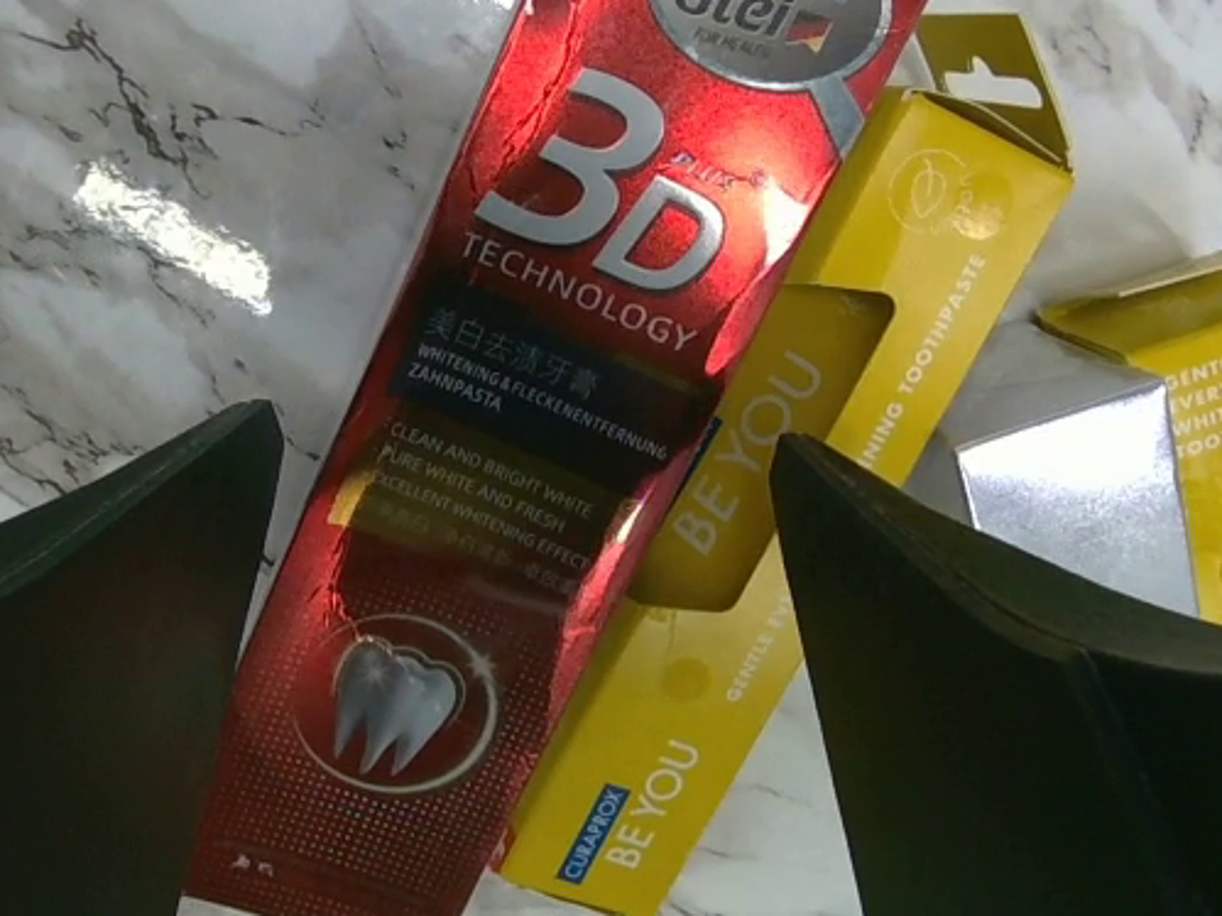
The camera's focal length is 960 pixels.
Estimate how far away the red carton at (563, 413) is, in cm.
15.1
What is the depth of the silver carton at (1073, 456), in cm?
15.8
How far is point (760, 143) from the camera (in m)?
0.144
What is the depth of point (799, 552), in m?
0.136
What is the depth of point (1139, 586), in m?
0.165
